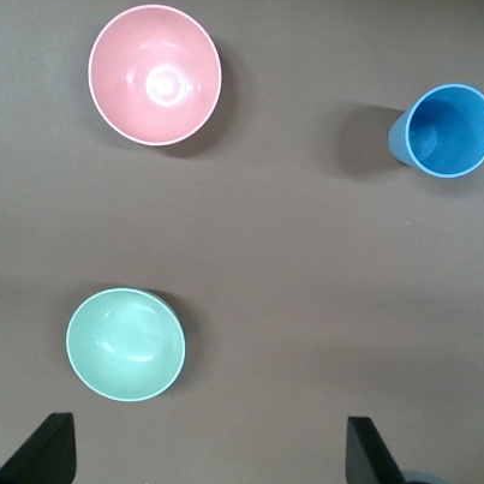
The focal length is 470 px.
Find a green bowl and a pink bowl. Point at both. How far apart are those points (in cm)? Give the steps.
Green bowl: pixel (126, 346), depth ≈ 57.4 cm
Pink bowl: pixel (155, 64), depth ≈ 51.3 cm
Gap in the image plane ≈ 32.8 cm
Depth gap = 57.4 − 51.3 = 6.1 cm
Straight-line distance = √(gap in the image plane² + depth gap²) = √(32.8² + 6.1²) = 33.4 cm
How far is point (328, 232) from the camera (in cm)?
54.5
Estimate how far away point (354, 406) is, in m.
0.582
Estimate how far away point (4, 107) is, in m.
0.530
